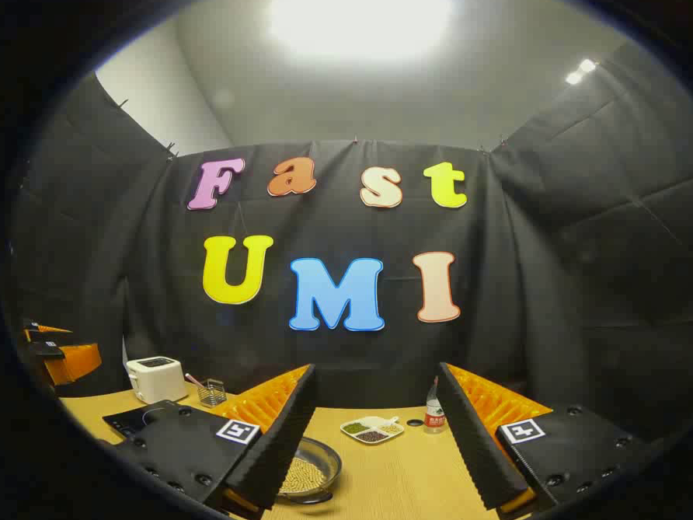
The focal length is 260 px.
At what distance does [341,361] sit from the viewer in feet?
2.850

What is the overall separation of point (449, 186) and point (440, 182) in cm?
4.9

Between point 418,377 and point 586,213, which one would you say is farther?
point 418,377

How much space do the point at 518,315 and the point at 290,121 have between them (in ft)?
8.851

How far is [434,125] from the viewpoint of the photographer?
6.620 feet

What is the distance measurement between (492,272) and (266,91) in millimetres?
2584

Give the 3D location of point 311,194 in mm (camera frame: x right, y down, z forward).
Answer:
(-159, -320, 1048)

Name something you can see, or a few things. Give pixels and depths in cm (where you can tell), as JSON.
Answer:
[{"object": "pot", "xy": [311, 467]}, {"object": "cooktop", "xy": [129, 420]}, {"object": "divided dish", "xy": [371, 430], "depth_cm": 57.2}]

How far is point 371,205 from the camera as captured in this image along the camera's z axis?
1016mm

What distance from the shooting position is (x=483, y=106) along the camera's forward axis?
5.347 ft

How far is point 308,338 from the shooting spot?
2.949ft

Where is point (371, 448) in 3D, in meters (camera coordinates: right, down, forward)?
(0.044, 0.566, 0.484)

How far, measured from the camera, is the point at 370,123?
7.036 ft

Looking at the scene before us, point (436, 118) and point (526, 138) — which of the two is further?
point (436, 118)

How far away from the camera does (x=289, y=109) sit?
2051 millimetres

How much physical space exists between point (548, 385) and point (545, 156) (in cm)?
94.3

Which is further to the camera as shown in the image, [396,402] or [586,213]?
[396,402]

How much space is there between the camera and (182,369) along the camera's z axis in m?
0.852
